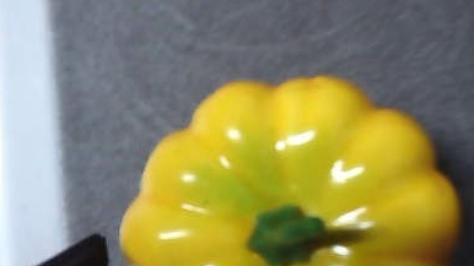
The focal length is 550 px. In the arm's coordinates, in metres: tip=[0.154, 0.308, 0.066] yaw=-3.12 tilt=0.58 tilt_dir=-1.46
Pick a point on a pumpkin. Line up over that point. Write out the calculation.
Pumpkin: at (289, 237)
Where the gripper would land: (302, 251)
Gap right in the picture ~ -0.002 m
Gap up in the picture ~ 0.003 m
Picture right, in the arm's axes = (cos(yaw), sin(yaw)) = (cos(-3.12), sin(-3.12)) = (-1.000, -0.022)
Picture up, in the arm's axes = (-sin(yaw), cos(yaw)) = (0.022, -1.000)
Move = gap right * picture right + gap up * picture up = -0.002 * (-1.000, -0.022) + 0.003 * (0.022, -1.000) = (0.002, -0.003) m
Target = tip + move = (0.154, 0.308) + (0.002, -0.003) = (0.156, 0.305) m
Length of the move = sqrt(0.002**2 + (-0.003)**2) = 0.004 m
Lined up before the move (within 0.02 m)? 0.004 < 0.02, so yes
